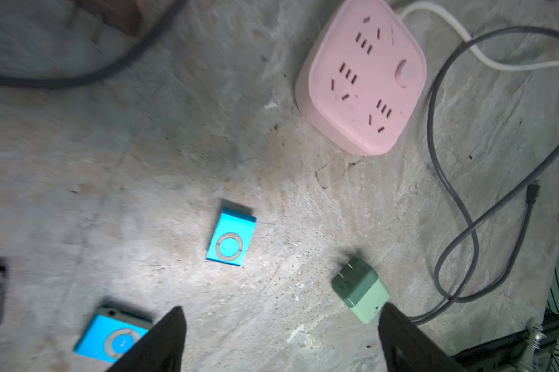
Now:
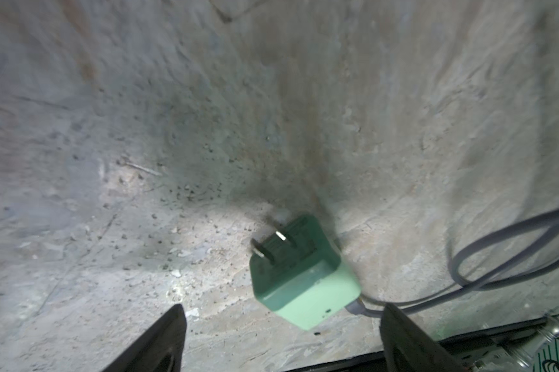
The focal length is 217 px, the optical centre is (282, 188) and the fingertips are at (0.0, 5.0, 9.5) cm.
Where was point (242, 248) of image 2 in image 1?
[326, 280]
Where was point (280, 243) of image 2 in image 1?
[348, 271]
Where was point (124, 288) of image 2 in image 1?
[273, 310]
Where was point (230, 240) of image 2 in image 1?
[321, 276]
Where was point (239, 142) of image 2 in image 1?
[327, 227]
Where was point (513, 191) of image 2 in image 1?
[451, 233]
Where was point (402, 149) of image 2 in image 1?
[390, 221]
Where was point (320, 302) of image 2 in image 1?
[372, 301]
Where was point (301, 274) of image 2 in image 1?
[362, 282]
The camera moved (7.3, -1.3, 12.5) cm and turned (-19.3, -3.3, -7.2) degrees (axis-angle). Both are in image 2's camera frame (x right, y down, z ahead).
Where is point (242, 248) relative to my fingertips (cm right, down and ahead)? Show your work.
Match in image 1: (326, 280)
Lens distortion: small
Corrected for the turn = (326, 280) rotated by (19.3, 3.3, 7.2) degrees = (328, 208)
Shift in x = 328 - 242 = 86 px
Pixels from centre = 328 - 282 = 46 px
Depth = (focal length * move right - pixels from centre * move ahead) / shift = (217 * 7.3 - 46 * 12.5) / 86 = (1584.1 - 575) / 86 = 1009.1 / 86 = 11.7 cm
Right of the camera: about -2.1 cm
Down from the camera: about 3.0 cm
Offset = (right, down, depth) - fingertips = (-2.1, 3.0, 11.7) - (0.0, 5.0, 9.5) = (-2.1, -2.0, 2.2) cm
Between the fingers? no
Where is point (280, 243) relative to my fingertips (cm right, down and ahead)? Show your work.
Match in image 1: (348, 271)
Lens distortion: small
Corrected for the turn = (348, 271) rotated by (19.3, 3.3, 7.2) degrees = (351, 203)
Shift in x = 351 - 280 = 71 px
Pixels from centre = 351 - 282 = 69 px
Depth = (focal length * move right - pixels from centre * move ahead) / shift = (217 * 7.3 - 69 * 12.5) / 71 = (1584.1 - 862.5) / 71 = 721.6 / 71 = 10.2 cm
Right of the camera: about -0.1 cm
Down from the camera: about 2.4 cm
Offset = (right, down, depth) - fingertips = (-0.1, 2.4, 10.2) - (0.0, 5.0, 9.5) = (-0.1, -2.6, 0.7) cm
Between the fingers? no
